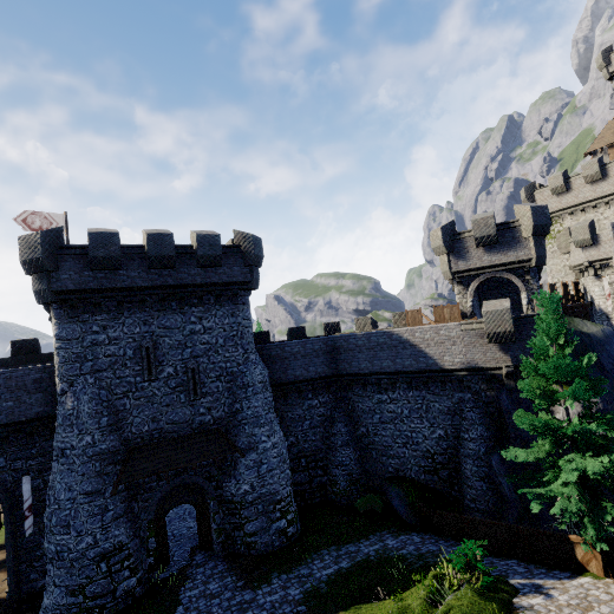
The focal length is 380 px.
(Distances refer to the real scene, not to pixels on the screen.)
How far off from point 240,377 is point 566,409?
15574 millimetres

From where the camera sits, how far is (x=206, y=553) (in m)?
20.3

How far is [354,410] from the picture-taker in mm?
25422

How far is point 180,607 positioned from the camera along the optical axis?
54.3ft

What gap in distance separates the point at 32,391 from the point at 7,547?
7.34 metres

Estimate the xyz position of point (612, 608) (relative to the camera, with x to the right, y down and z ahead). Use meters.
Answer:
(9.07, 8.95, 11.46)

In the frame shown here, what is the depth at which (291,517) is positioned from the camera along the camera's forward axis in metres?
21.2

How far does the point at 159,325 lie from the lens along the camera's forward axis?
1986 cm

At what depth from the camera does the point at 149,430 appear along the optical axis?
19.1m

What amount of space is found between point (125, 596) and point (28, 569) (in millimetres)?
5930

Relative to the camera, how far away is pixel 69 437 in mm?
17084

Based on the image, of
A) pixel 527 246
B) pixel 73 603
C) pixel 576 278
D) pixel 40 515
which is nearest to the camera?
pixel 73 603

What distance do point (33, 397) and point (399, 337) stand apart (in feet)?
66.1

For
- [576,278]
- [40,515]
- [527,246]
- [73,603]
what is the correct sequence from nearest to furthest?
[73,603]
[40,515]
[527,246]
[576,278]

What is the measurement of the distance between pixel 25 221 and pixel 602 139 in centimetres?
5683

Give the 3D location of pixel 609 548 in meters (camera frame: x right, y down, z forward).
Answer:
(10.69, 8.52, 13.57)

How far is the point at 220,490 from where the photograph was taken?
20.5 m

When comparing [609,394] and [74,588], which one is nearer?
[74,588]

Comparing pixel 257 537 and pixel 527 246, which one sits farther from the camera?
pixel 527 246

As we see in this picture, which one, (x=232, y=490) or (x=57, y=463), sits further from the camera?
(x=232, y=490)

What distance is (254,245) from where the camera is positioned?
71.6 feet

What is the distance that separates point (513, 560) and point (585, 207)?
3364 cm

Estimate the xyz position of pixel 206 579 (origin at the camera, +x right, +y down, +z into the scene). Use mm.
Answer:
(-4811, 12941, 18263)
